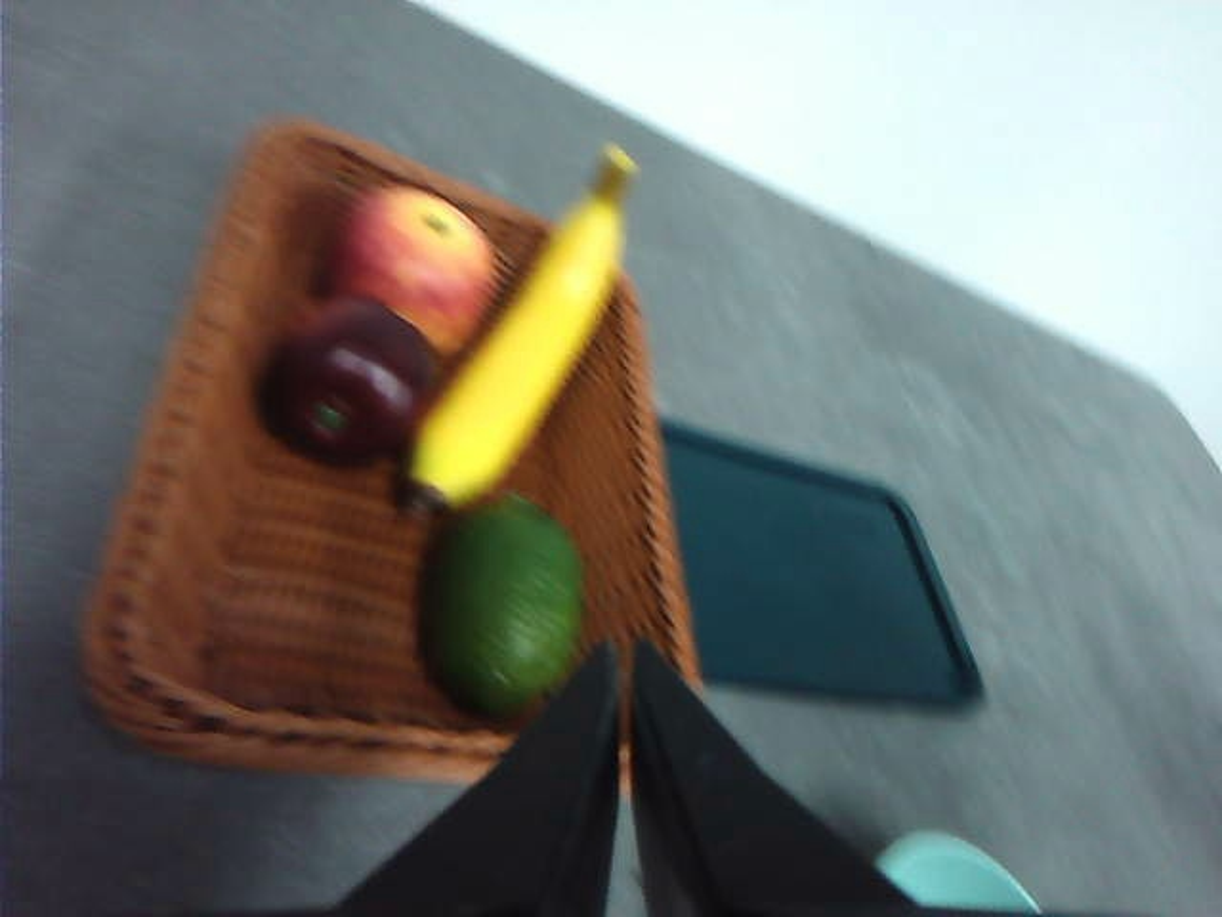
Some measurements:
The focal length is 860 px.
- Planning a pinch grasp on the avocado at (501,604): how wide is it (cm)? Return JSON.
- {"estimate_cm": 6.0}
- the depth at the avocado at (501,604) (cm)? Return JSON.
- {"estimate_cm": 29.9}
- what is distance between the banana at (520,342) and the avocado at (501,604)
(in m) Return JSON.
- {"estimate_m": 0.135}
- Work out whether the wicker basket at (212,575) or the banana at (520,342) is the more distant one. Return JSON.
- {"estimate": "banana"}
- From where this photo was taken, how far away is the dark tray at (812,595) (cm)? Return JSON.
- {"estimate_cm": 48.8}
